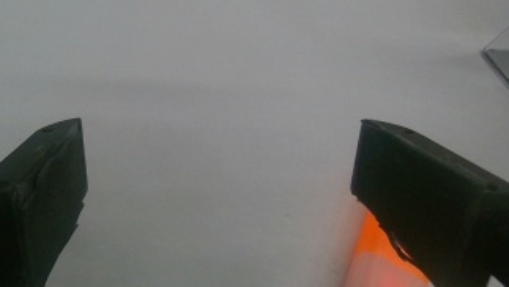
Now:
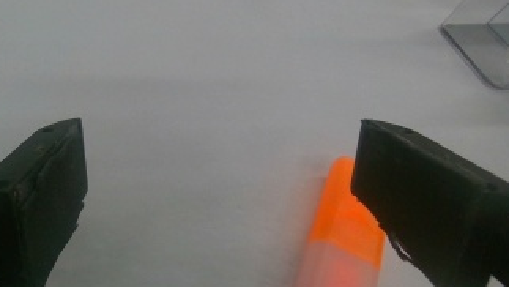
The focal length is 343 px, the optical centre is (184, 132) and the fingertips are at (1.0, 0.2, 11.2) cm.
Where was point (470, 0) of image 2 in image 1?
out of view
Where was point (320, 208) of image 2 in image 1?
[366, 221]
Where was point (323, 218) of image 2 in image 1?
[369, 230]
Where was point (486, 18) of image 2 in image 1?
out of view
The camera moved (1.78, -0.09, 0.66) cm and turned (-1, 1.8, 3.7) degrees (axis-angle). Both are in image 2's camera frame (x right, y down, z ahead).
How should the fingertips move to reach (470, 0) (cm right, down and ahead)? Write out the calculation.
Match in image 1: out of view, so can't triangulate
Estimated depth ≈ 21.4 cm
Right of the camera ≈ 18.0 cm
Down from the camera ≈ -8.3 cm
Offset = (right, down, depth) - fingertips = (18.0, -8.3, 21.4) - (1.0, 0.2, 11.2) = (17.0, -8.5, 10.2) cm
Between the fingers? no
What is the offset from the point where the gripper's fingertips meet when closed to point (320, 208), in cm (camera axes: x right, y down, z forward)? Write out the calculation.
Match in image 1: (366, 221)
Lens distortion: small
Without the rotation = (366, 221) rotated by (1, -1.8, -3.7) degrees = (357, 202)
Shift in x = 357 - 320 = 37 px
Pixels from centre = 357 - 184 = 173 px
Depth = (focal length × move right - pixels from centre × move ahead) / shift = (343 × 1.78 - 173 × 0.66) / 37 = (610.54 - 114.18) / 37 = 496.36 / 37 = 13.4 cm
Right of the camera = (x - centre x) × depth / focal length = (320 - 184) × 13.4 / 343 = 5.3 cm
Down from the camera = (y - centre y) × depth / focal length = (208 - 132) × 13.4 / 343 = 3.0 cm
Offset = (right, down, depth) - fingertips = (5.3, 3.0, 13.4) - (1.0, 0.2, 11.2) = (4.3, 2.8, 2.2) cm
Between the fingers? no
